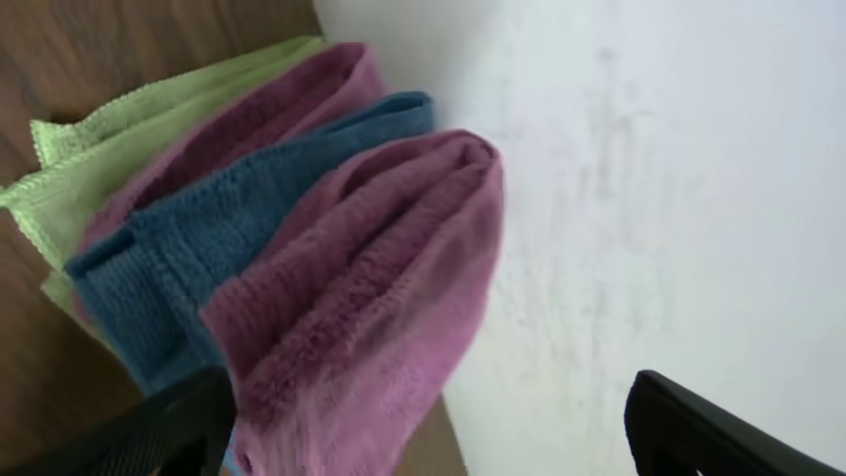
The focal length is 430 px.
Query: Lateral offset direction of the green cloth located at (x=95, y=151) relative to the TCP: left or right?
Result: left
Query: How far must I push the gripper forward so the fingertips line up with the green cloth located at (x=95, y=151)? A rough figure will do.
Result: 3 inches
